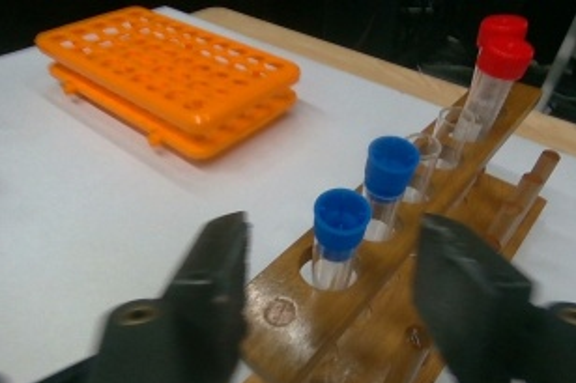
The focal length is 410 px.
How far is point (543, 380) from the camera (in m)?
0.06
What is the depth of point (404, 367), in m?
0.15
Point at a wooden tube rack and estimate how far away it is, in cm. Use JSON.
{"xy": [322, 346], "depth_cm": 12.6}
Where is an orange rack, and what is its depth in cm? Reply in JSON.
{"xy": [197, 88], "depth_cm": 32.8}
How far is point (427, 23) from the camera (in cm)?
176.5
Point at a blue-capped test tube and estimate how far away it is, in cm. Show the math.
Location: (343, 213)
Opposite edges: (315, 239), (362, 240)
Size in the image = sqrt((362 - 315)^2 + (240 - 239)^2) = 47 px
Physical size: about 1.3 cm
Distance = focal length * physical size / size in the image = 410 * 1.3 / 47 = 11.3 cm
